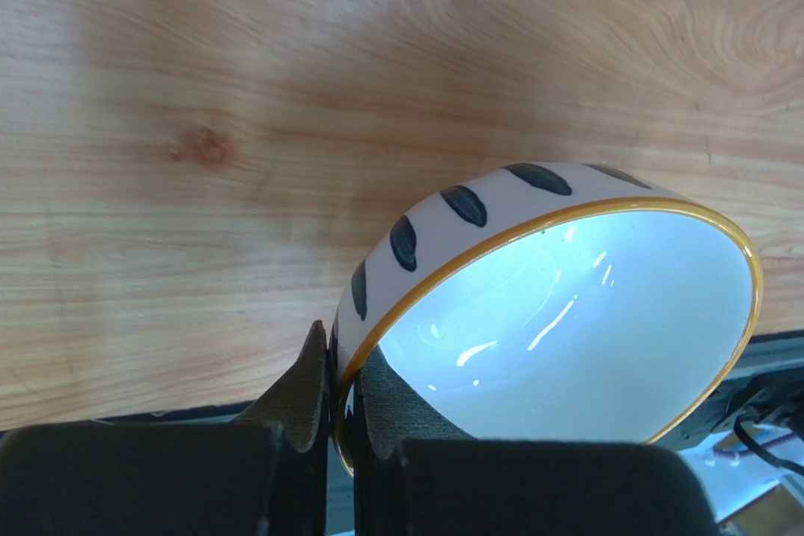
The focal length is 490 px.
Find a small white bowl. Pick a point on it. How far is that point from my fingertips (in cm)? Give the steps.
Where the fingertips would meet: at (345, 334), depth ≈ 14.9 cm
Small white bowl: at (551, 296), depth ≈ 16.6 cm
Forward = object depth - fingertip depth = 16.6 - 14.9 = 1.7 cm
Right of the fingertips ≈ 7.1 cm
Down from the fingertips ≈ -1.1 cm
Distance = √(forward² + right² + down²) = √(1.7² + 7.1² + (-1.1)²) = 7.4 cm
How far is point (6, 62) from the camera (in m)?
0.101
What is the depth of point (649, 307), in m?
0.148
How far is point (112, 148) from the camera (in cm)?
11.9
